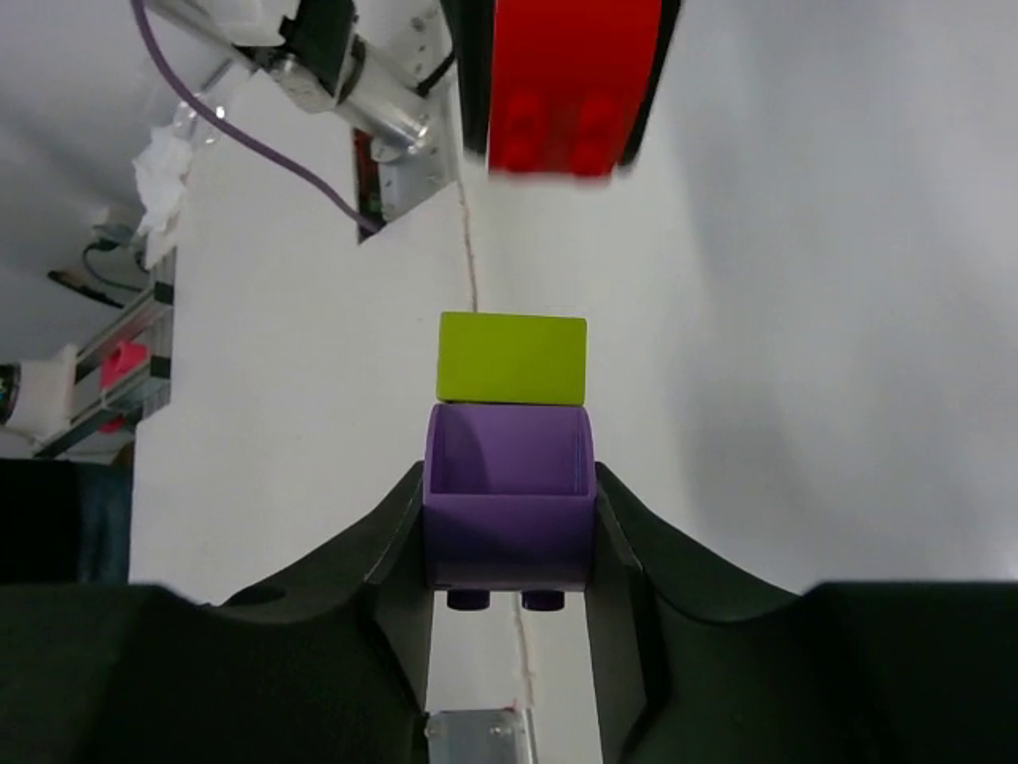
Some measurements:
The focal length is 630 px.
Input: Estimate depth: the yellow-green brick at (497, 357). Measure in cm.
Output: Close to 13.4 cm.
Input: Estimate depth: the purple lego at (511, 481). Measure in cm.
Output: Close to 12.7 cm.
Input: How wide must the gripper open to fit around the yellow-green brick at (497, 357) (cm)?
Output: Looks like 1.9 cm.
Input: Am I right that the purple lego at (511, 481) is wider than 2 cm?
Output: Yep
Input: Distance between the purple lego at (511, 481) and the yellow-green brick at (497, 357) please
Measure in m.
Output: Somewhere around 0.027 m.
